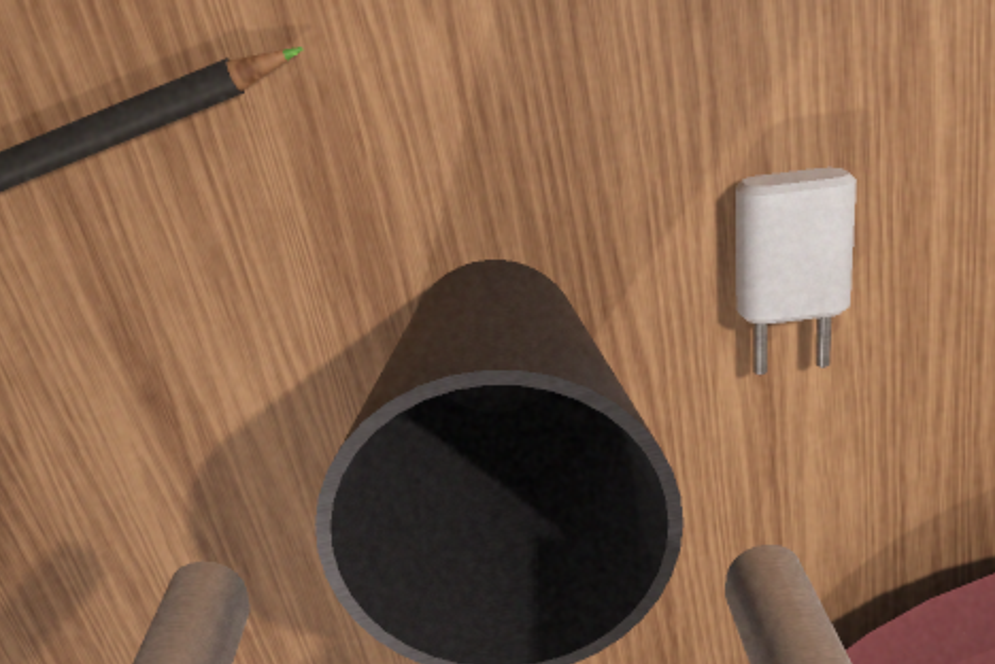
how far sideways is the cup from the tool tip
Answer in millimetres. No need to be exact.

4 mm to the right

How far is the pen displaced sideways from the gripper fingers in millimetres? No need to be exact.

101 mm to the left

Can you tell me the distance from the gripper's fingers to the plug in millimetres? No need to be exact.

Around 144 mm

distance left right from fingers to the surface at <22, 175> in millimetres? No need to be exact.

124 mm to the left

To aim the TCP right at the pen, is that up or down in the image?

Up

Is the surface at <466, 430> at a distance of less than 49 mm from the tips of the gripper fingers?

Nope

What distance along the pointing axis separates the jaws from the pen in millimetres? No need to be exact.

Around 125 mm

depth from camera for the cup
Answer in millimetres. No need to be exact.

Around 246 mm

